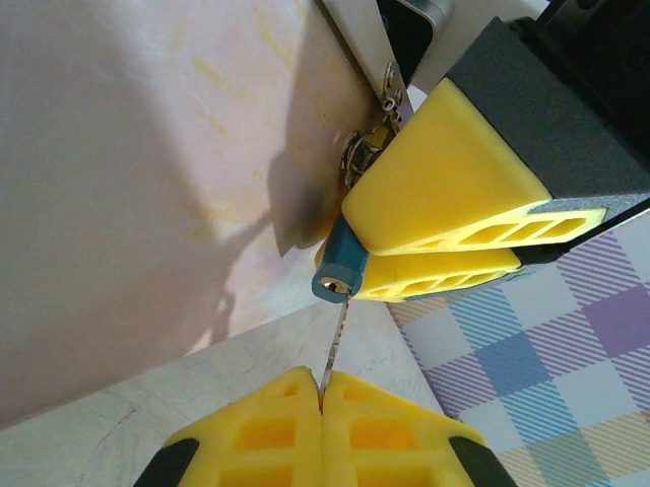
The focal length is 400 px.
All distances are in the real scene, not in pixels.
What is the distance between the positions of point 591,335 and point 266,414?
695mm

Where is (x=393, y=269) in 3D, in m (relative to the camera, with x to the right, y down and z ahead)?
(0.019, 0.006, 0.103)

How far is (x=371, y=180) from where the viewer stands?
9.3 centimetres

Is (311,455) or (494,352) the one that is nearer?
(311,455)

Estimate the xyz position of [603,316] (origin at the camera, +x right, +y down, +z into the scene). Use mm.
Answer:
(432, 108, 599)

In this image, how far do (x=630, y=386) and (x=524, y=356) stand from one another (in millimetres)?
148

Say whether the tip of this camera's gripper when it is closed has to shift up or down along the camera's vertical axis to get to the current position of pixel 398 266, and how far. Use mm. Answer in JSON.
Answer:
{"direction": "up", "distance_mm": 30}

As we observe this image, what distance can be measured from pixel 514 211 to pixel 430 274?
0.031m

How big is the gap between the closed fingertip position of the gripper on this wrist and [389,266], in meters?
0.036

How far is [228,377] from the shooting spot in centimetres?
25.9

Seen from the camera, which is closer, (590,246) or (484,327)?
(590,246)

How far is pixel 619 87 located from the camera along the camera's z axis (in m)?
0.103

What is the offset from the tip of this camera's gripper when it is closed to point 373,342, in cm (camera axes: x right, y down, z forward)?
(6.8, 9.0, 41.9)

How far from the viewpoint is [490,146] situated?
8.4 cm

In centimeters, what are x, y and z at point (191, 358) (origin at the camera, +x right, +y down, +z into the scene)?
(-7.7, 6.9, 24.1)

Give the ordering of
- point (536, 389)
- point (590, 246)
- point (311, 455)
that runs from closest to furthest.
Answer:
point (311, 455)
point (590, 246)
point (536, 389)

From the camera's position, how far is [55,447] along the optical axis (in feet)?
0.517

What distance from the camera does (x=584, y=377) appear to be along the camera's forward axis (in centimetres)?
61.8

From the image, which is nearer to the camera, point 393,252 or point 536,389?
point 393,252

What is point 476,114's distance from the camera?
8.7 centimetres

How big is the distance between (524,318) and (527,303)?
0.94 inches

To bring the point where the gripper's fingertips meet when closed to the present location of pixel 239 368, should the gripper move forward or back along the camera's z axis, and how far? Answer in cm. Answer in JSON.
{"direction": "forward", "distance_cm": 17.9}

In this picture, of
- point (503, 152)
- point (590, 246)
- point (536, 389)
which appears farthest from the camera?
point (536, 389)

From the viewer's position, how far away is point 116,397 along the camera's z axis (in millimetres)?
189

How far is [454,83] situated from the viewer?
9.0 cm

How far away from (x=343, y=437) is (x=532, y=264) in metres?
0.084
